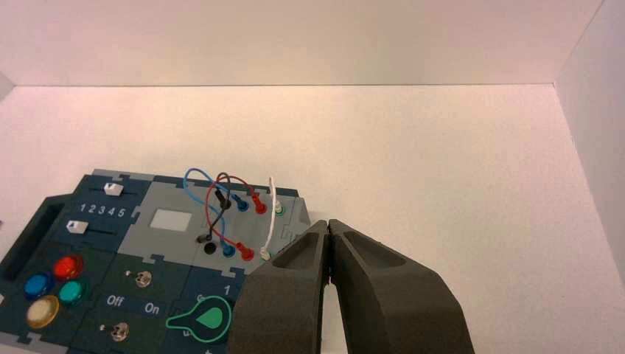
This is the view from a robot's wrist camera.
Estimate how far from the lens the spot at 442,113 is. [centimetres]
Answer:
48.1 cm
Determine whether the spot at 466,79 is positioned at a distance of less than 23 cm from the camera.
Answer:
nope
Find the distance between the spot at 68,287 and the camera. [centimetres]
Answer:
33.6 cm
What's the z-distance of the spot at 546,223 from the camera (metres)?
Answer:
0.370 m
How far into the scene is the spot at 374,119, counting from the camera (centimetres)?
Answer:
49.2 cm
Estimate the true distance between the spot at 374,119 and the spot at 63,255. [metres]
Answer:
0.449 m
